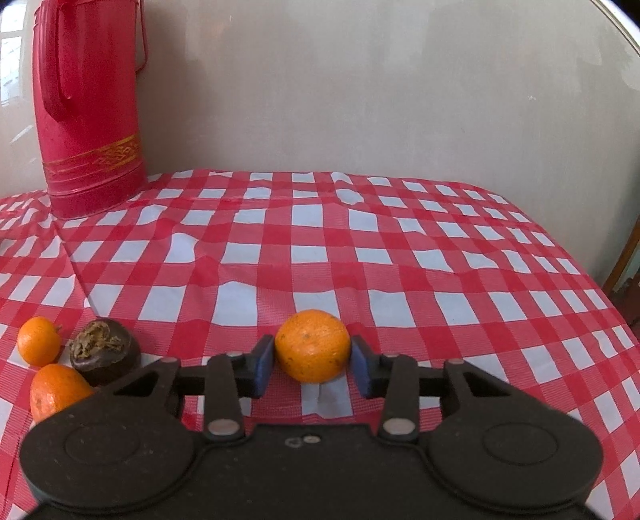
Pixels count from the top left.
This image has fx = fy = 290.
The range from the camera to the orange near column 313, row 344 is 12.2 cm.
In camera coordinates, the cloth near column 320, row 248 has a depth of 25.3 cm.
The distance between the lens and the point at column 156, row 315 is 18.0 cm.
